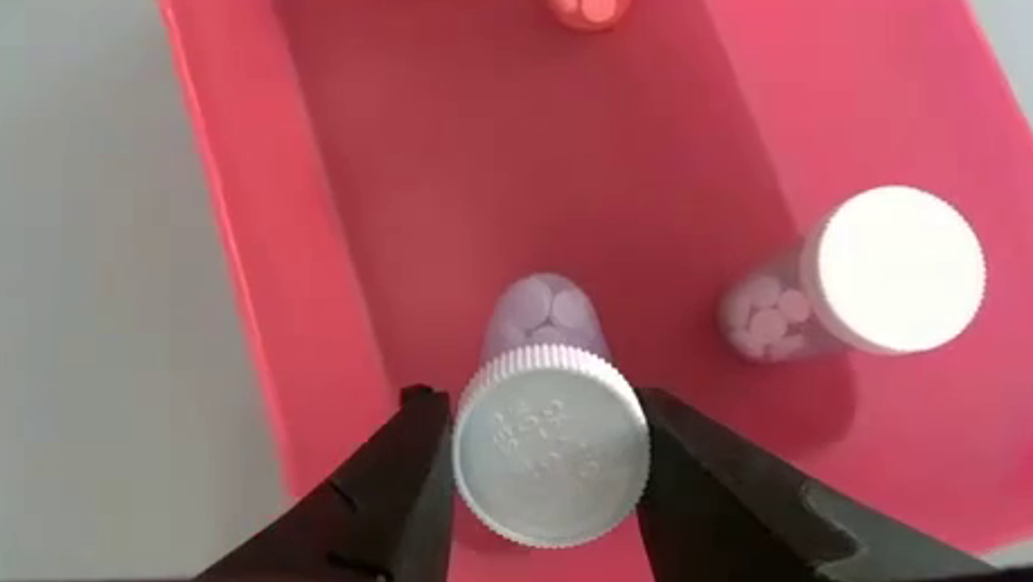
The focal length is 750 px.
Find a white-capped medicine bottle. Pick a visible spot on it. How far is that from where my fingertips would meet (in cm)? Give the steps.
Where the fingertips would meet: pixel (562, 430), depth ≈ 10.9 cm
White-capped medicine bottle: pixel (549, 443), depth ≈ 9.3 cm
Forward = object depth − fingertip depth = 9.3 − 10.9 = -1.6 cm
Right of the fingertips ≈ -0.3 cm
Down from the fingertips ≈ -0.1 cm
Straight-line distance = √(forward² + right² + down²) = √((-1.6)² + (-0.3)² + (-0.1)²) = 1.6 cm
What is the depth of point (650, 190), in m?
0.180
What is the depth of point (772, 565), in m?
0.068
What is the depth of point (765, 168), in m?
0.179
